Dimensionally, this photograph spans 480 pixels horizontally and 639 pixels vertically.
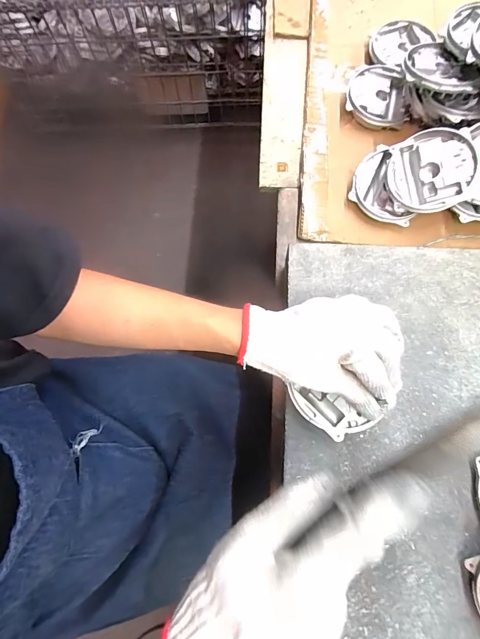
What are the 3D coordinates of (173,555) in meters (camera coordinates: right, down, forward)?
(-0.082, 0.293, 0.420)

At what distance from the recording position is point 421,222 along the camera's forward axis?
490mm

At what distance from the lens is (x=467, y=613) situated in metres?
0.315

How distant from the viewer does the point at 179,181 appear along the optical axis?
4.588 ft

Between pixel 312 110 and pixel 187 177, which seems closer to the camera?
pixel 312 110

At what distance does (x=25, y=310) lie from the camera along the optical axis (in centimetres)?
29.7

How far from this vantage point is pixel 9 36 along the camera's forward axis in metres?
1.080

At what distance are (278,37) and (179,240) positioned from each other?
0.915 meters

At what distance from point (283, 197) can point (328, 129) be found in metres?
0.147

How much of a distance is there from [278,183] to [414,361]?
1.083ft

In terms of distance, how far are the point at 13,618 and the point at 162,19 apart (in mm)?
1466

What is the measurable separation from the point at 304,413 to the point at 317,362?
6.3 cm

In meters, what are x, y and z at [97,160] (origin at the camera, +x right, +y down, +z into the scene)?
(-0.603, -0.678, 1.437)

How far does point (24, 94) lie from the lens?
1.313m

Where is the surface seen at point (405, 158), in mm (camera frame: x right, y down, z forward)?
(231, -224, 471)

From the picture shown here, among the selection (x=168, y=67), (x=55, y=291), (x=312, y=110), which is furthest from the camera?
(x=168, y=67)

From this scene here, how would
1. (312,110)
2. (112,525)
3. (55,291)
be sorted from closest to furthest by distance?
1. (55,291)
2. (112,525)
3. (312,110)

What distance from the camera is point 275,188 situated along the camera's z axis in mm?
529

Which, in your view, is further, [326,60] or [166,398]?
[326,60]

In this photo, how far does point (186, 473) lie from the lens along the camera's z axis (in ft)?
1.436

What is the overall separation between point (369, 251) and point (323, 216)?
11.3 cm

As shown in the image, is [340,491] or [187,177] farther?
[187,177]

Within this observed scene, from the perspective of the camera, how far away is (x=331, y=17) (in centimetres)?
61.0
